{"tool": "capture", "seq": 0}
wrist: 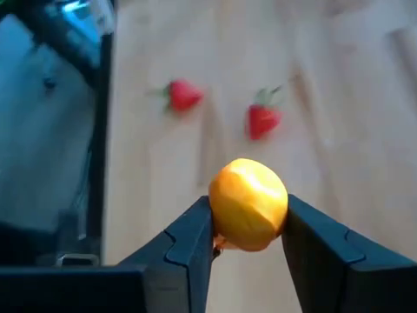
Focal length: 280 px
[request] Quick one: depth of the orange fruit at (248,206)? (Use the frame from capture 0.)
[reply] The depth at the orange fruit at (248,206) is 88 millimetres.
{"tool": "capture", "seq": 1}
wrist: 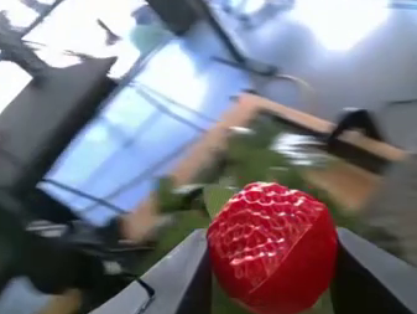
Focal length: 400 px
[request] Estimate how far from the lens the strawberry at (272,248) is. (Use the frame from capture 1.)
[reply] From where the picture was taken, the strawberry at (272,248) is about 85 millimetres away.
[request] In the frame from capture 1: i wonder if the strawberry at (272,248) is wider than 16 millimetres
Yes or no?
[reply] yes
